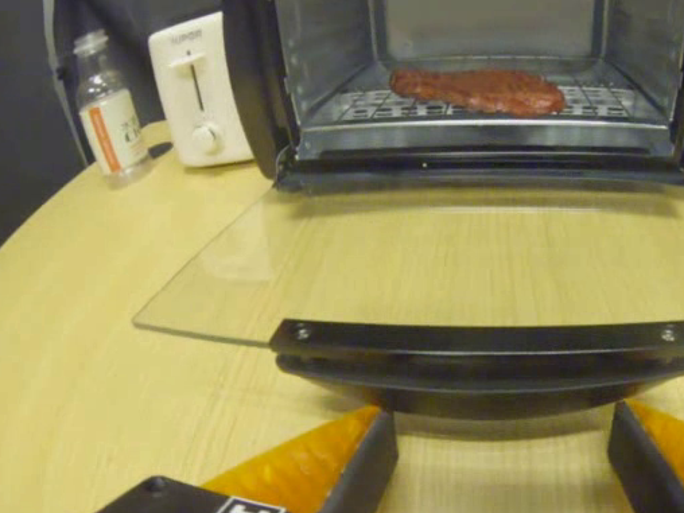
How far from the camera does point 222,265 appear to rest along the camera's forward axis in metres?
0.262

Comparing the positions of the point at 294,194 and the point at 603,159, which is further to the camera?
the point at 294,194

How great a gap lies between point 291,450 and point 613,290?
161 mm

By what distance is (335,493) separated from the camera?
0.312 ft

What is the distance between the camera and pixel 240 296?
9.23 inches

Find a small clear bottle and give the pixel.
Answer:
(108, 109)

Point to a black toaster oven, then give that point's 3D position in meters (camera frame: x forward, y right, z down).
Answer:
(506, 55), at (0.359, 0.145, -0.228)

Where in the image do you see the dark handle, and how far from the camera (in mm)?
(485, 365), 108 mm

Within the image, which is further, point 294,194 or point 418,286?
point 294,194

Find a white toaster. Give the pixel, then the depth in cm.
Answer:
(198, 89), 33.4 cm

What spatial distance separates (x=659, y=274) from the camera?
0.171 meters

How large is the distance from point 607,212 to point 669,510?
20.8 cm

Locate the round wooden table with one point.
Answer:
[37,358]

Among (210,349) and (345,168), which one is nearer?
(210,349)

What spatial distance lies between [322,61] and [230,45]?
8.6cm

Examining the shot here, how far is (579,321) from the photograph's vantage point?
0.164 metres

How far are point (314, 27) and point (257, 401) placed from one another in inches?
10.60

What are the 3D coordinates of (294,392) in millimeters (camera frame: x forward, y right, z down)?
(175, -24, 64)

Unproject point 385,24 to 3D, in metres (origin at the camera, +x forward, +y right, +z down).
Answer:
(0.378, 0.022, -0.263)

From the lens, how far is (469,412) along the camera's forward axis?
0.390 feet

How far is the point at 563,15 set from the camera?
0.307 metres

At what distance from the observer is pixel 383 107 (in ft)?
0.955
